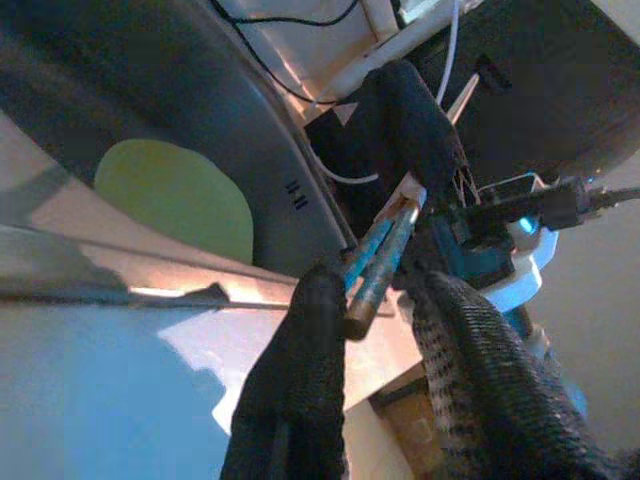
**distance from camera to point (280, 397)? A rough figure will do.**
6 centimetres

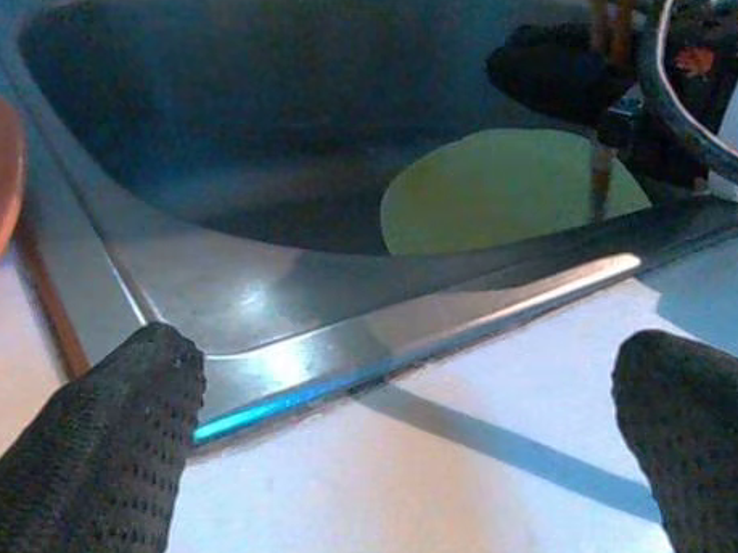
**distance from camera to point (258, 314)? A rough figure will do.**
17 centimetres

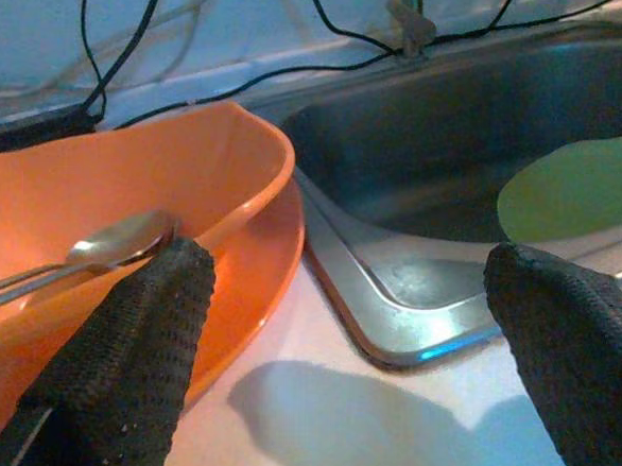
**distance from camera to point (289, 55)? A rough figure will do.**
54 centimetres

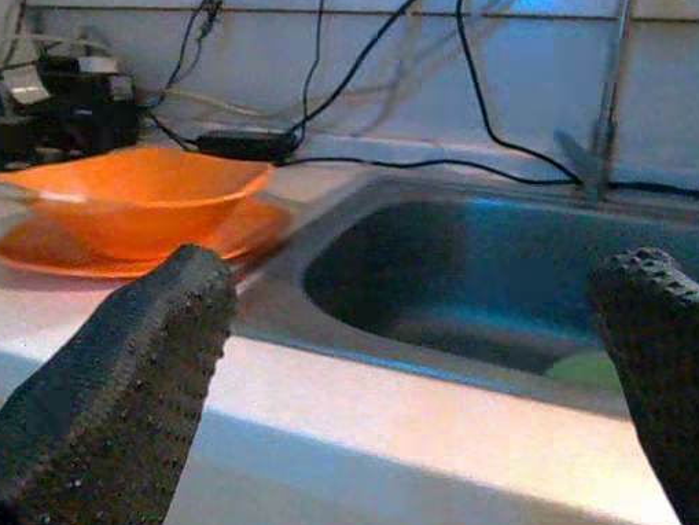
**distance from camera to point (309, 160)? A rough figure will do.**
74 centimetres

